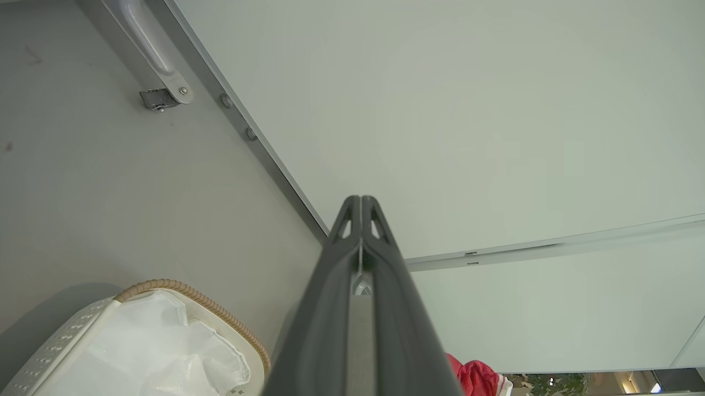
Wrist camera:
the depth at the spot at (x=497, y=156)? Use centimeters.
61.0cm.
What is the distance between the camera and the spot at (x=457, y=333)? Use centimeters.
116.8cm.
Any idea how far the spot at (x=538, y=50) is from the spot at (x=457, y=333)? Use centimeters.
114.5cm.
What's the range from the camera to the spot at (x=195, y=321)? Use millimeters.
384mm.
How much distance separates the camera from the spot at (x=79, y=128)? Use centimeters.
39.4cm.
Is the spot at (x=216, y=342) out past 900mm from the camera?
No.
